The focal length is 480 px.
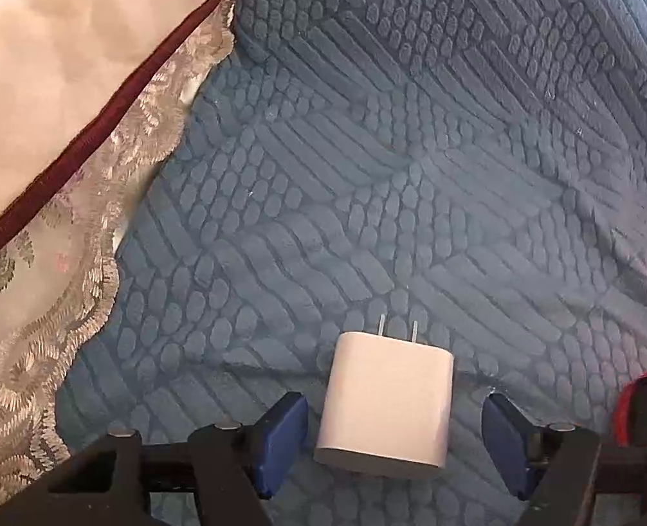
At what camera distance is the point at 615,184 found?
0.273 m

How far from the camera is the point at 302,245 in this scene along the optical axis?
223 millimetres

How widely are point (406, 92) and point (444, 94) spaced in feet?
0.084

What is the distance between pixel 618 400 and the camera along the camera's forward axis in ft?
0.606

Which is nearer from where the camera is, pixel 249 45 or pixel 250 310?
pixel 250 310

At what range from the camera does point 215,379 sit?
184 mm

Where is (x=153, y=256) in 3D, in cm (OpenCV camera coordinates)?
(-7.8, -0.4, 21.1)

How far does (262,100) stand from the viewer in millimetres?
277

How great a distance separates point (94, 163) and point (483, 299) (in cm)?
18.2

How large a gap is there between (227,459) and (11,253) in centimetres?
10.9

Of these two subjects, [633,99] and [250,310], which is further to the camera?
[633,99]

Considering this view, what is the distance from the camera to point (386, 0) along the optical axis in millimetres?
271

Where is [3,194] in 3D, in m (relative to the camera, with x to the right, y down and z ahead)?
(-0.097, -0.022, 0.121)

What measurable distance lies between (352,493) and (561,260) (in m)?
0.160

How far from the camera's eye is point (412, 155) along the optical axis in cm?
26.5

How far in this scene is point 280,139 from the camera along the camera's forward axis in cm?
26.1

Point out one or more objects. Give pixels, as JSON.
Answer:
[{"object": "white charger plug", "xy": [388, 412]}, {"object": "lace cover", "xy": [43, 299]}]

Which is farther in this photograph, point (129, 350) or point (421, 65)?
point (421, 65)
